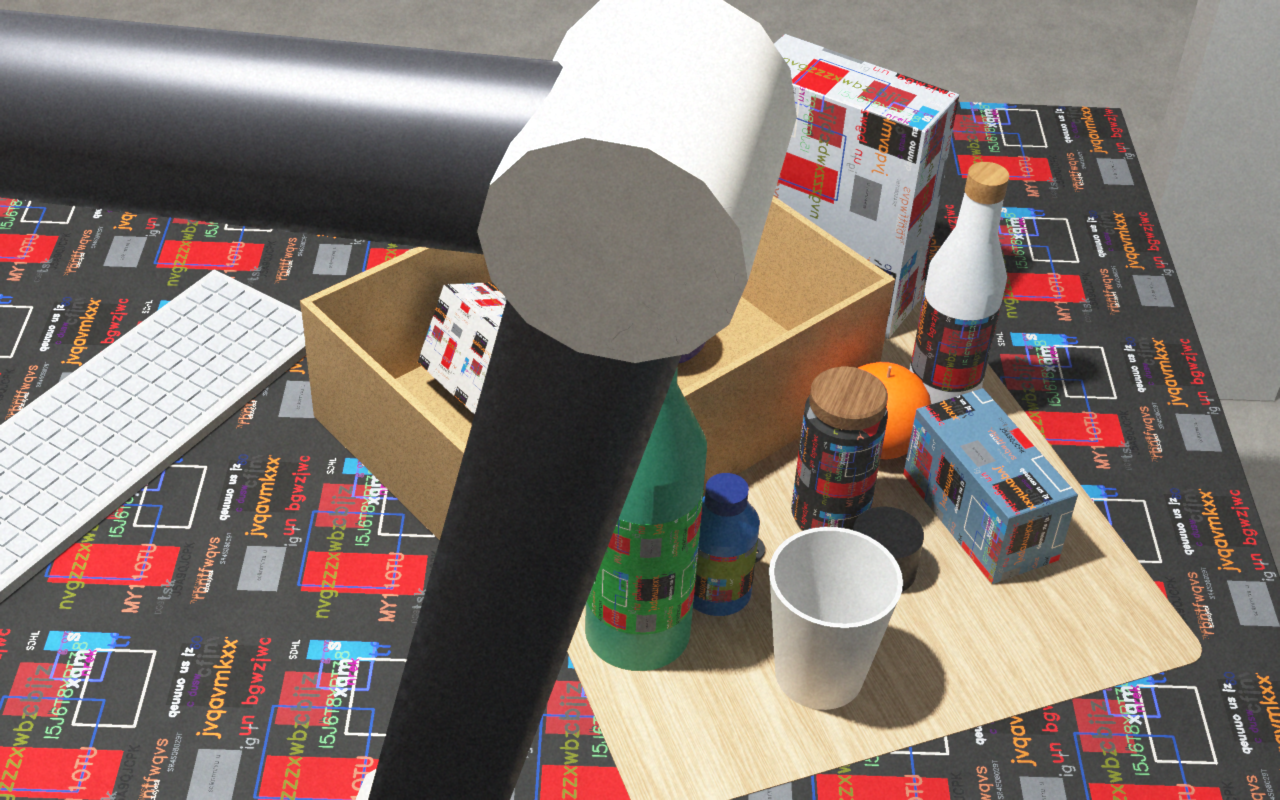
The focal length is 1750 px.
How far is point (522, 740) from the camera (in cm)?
82.7
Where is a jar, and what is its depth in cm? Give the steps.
Location: (839, 448)
Opposite edges: (800, 444), (880, 455)
Size in pixels = √((880 - 800)² + (455 - 444)²) = 81 px
Actual size ≈ 5.9 cm
Distance from the camera = focal length · actual size / size in pixels = 1750 · 5.9 / 81 = 127.5 cm
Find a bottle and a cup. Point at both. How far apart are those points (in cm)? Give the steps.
Bottle: at (964, 292), depth ≈ 133.4 cm
Cup: at (830, 593), depth ≈ 122.9 cm
Gap across the image ≈ 24.5 cm
Depth gap = 133.4 - 122.9 = 10.5 cm
Total distance = √(gap across the image² + depth gap²) = √(24.5² + 10.5²) = 26.7 cm
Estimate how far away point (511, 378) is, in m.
0.660
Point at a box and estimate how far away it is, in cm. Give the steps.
Location: (989, 485)
Opposite edges: (927, 406), (1052, 561)
Size in pixels = √((1052 - 927)² + (561 - 406)²) = 199 px
Actual size ≈ 14.8 cm
Distance from the camera = focal length · actual size / size in pixels = 1750 · 14.8 / 199 = 130.2 cm
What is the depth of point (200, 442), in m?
1.385
